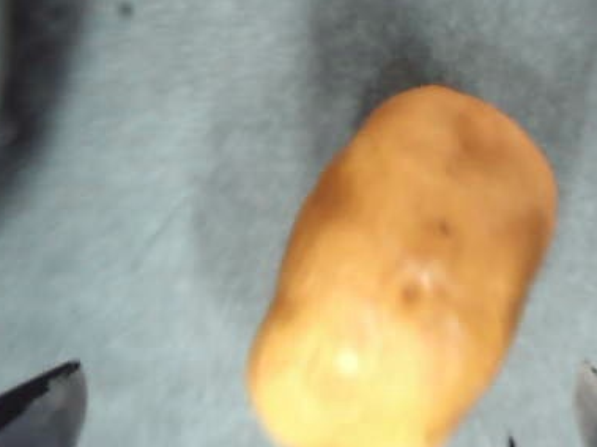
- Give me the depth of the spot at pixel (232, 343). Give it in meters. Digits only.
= 0.219
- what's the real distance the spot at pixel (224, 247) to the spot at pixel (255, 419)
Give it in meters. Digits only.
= 0.055
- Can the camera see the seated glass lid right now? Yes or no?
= No
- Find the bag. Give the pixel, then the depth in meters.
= No bag in this image
